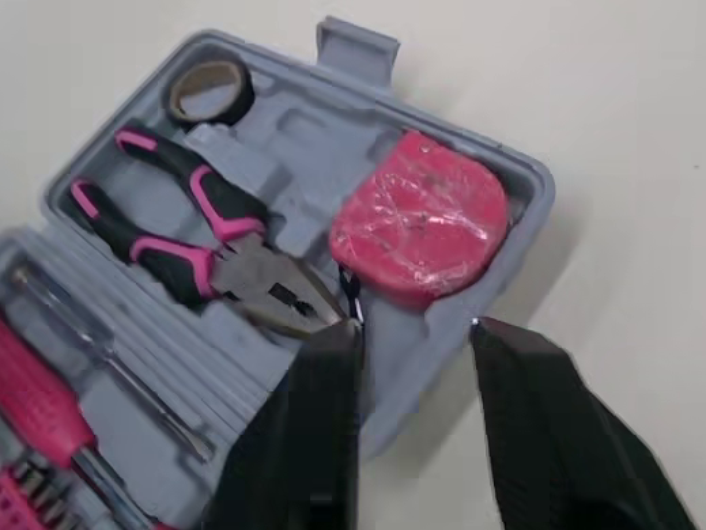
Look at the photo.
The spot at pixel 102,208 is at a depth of 23cm.
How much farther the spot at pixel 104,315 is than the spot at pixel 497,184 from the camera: 3cm.
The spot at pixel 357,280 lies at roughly 19cm from the camera.
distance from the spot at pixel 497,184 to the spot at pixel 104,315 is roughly 16cm
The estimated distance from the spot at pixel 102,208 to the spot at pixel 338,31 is 12cm.
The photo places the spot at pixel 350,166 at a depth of 21cm.
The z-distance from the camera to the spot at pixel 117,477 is 18cm.
